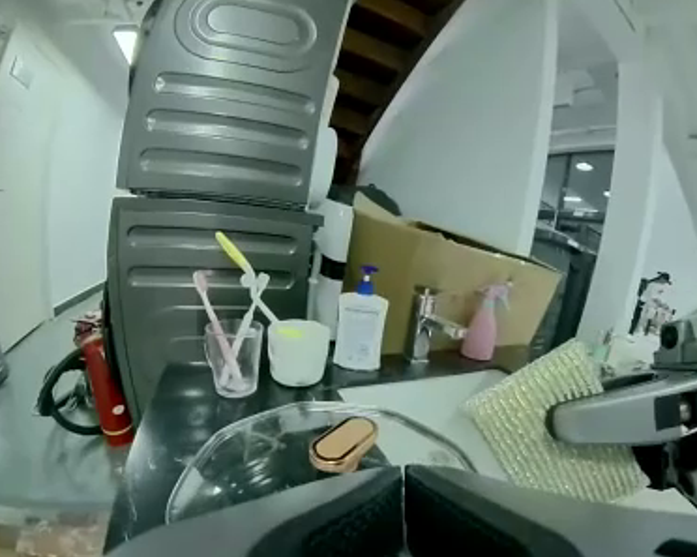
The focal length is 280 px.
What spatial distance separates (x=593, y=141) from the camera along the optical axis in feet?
12.40

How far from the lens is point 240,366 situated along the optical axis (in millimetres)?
406

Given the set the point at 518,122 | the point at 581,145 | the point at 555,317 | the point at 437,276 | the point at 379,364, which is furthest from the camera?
the point at 581,145

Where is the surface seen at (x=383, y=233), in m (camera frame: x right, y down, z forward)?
(0.100, -0.134, 0.836)

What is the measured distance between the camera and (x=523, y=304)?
2.473 ft

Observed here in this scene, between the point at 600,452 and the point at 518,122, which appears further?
the point at 518,122

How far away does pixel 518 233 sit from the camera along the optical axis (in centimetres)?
104.9

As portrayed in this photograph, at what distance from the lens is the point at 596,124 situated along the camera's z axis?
3.55 m

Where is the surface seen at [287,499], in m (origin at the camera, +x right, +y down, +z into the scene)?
(-0.020, 0.062, 0.066)

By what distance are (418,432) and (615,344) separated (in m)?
1.37

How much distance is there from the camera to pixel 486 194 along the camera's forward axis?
122.7cm

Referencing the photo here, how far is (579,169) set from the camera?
14.886ft

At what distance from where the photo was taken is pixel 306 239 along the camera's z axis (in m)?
0.78

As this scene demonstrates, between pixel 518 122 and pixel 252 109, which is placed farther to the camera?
pixel 518 122

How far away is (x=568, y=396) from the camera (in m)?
0.13

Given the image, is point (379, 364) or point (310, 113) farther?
point (310, 113)

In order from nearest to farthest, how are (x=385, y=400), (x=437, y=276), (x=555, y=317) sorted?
(x=385, y=400), (x=437, y=276), (x=555, y=317)

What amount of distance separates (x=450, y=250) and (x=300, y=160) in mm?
447

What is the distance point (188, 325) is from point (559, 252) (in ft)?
5.52

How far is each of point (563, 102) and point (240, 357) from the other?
18.704 feet

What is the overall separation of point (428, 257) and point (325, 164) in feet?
1.31

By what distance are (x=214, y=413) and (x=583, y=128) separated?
610.0cm

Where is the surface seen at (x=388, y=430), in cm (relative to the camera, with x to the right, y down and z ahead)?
(5.0, 20.1, 33.7)
